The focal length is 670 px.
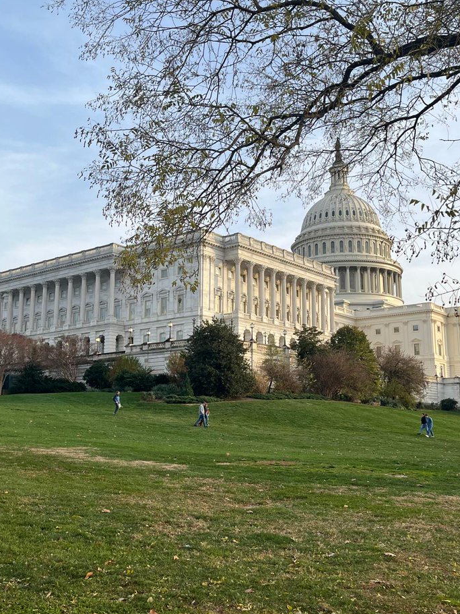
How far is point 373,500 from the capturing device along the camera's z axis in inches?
565

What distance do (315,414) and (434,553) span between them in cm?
4171

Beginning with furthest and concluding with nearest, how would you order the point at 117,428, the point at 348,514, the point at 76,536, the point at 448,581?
the point at 117,428 > the point at 348,514 > the point at 76,536 > the point at 448,581

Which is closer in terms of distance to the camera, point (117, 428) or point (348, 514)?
point (348, 514)

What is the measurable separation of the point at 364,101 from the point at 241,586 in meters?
7.54

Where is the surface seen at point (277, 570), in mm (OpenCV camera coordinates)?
(615, 3384, 8637)

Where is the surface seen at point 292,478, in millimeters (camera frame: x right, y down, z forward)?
(1624, 4449, 17373)

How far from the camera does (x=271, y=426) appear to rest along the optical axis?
1786 inches

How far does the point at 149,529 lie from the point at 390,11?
28.9 ft

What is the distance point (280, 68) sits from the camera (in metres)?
10.8

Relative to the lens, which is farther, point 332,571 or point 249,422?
point 249,422

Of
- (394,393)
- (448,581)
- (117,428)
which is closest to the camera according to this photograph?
(448,581)

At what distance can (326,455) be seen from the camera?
25.9 meters

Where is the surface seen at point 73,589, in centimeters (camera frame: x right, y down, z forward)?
(-176, 316, 754)

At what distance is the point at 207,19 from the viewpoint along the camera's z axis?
1062 centimetres

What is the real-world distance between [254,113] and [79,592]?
7.26m

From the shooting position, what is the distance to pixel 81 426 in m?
36.2

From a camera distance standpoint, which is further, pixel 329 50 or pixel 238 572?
pixel 329 50

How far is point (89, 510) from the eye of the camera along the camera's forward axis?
38.6 feet

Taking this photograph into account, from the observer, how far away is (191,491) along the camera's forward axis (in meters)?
14.6

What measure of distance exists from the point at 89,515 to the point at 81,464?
755 cm

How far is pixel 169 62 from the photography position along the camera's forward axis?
10.8 m

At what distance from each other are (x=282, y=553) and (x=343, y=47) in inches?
301
